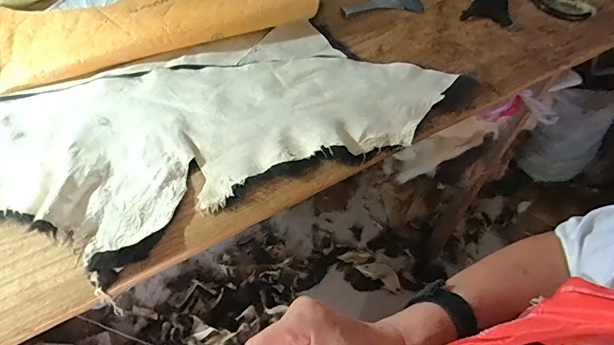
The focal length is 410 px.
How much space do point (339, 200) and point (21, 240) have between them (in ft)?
3.845

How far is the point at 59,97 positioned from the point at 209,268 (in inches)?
37.36

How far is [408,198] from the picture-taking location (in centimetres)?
153.3

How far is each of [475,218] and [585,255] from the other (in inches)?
49.02

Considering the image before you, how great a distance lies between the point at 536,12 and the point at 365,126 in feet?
1.276

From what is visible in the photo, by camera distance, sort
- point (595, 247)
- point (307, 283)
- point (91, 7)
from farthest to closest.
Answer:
point (307, 283), point (91, 7), point (595, 247)

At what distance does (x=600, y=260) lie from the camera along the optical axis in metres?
0.332

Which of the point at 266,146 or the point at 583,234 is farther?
the point at 266,146

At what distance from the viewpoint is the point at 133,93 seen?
60.1cm

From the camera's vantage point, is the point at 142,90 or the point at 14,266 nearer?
the point at 14,266

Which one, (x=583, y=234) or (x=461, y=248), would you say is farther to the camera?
(x=461, y=248)

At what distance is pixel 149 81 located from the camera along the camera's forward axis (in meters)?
0.610

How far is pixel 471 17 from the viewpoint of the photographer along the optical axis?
27.76 inches

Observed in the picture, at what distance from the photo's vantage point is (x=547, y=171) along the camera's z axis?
5.030 ft

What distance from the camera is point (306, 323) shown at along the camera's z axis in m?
0.281

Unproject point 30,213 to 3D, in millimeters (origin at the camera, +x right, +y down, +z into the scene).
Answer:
(-342, 51, 497)

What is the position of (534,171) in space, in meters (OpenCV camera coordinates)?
(0.823, -0.005, 1.544)

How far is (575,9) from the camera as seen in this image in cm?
71.2

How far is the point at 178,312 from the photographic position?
4.437 feet

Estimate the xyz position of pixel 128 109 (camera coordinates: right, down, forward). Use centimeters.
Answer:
(-25.9, -9.1, 59.0)

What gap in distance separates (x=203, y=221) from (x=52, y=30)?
419 millimetres

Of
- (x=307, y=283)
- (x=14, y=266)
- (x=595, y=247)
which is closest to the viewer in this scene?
(x=595, y=247)

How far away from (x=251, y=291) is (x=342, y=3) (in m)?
0.983
